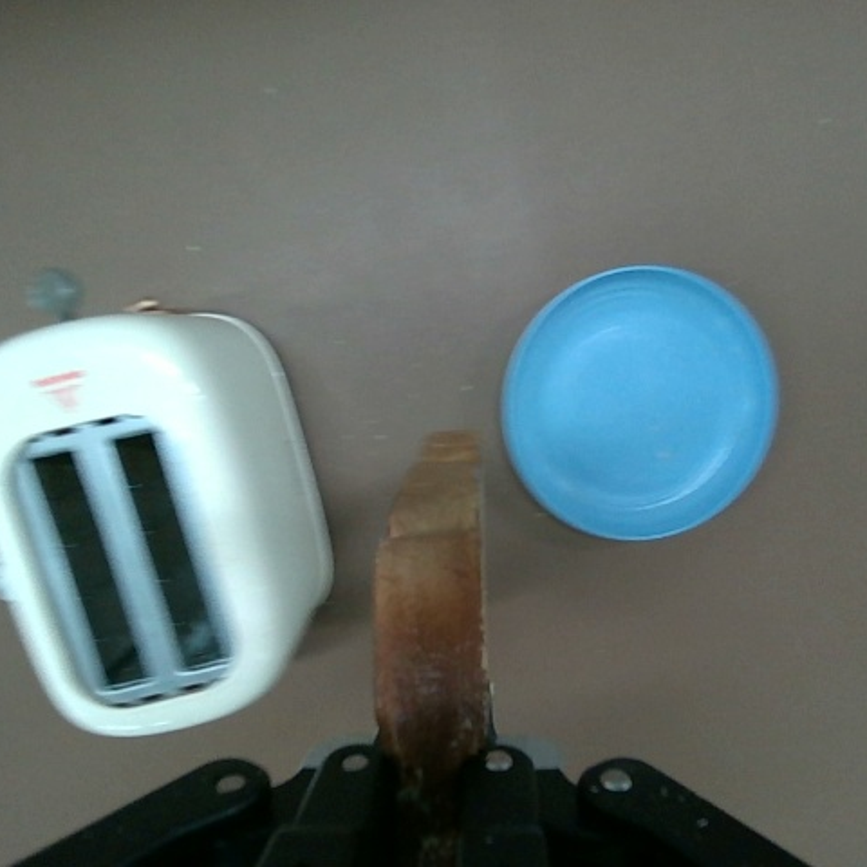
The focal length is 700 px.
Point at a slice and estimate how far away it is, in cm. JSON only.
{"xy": [434, 624], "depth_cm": 12.2}
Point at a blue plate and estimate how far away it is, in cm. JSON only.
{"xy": [640, 400], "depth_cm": 52.3}
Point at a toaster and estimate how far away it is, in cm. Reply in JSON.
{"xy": [264, 452], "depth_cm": 41.2}
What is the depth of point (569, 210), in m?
0.506
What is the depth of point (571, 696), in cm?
55.9
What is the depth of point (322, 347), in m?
0.507
